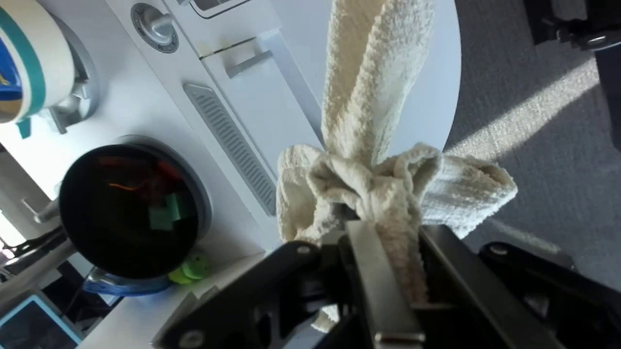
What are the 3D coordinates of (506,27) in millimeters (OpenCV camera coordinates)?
(744, -571, 1365)

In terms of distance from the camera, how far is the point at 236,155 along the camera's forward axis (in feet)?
1.50

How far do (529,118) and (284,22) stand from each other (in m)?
1.22

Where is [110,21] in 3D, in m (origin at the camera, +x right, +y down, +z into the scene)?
(-0.219, -0.169, 0.387)

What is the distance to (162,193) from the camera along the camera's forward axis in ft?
1.56

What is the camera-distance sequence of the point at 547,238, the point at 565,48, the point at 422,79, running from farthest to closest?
the point at 547,238
the point at 565,48
the point at 422,79

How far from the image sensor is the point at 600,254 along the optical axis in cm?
170.4

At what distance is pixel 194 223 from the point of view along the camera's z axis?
0.48m

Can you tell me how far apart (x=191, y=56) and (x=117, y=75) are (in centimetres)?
9.0

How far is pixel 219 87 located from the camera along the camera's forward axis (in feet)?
1.58

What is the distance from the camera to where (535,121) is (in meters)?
1.50

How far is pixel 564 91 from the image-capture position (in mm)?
1417

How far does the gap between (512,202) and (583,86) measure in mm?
577

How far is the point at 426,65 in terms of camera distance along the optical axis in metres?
0.75

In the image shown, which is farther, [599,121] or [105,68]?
[599,121]

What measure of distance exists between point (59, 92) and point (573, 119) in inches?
67.80

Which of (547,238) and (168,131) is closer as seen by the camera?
(168,131)

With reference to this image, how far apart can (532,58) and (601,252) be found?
1.02 metres

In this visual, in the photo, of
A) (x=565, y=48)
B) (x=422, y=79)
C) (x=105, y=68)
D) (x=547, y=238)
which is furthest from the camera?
(x=547, y=238)

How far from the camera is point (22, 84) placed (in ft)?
1.10

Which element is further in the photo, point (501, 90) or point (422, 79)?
point (501, 90)

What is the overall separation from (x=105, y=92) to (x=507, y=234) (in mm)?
1879

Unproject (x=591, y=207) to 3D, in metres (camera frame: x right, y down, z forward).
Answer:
(1.261, 0.142, 1.609)
